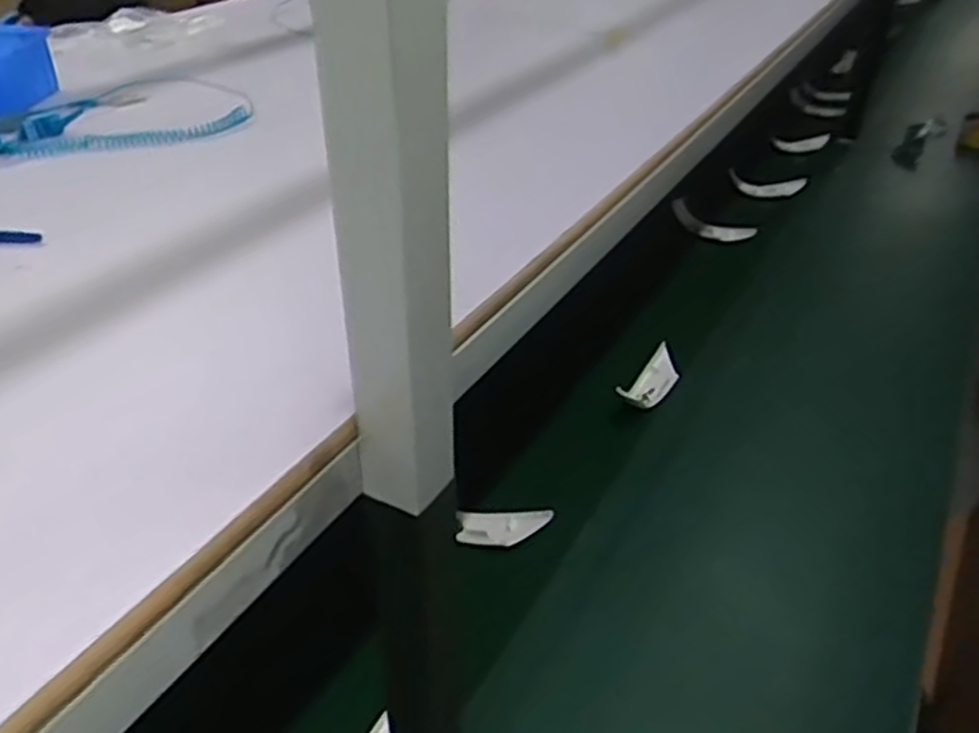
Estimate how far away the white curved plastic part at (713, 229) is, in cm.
159.1
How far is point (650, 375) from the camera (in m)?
1.196
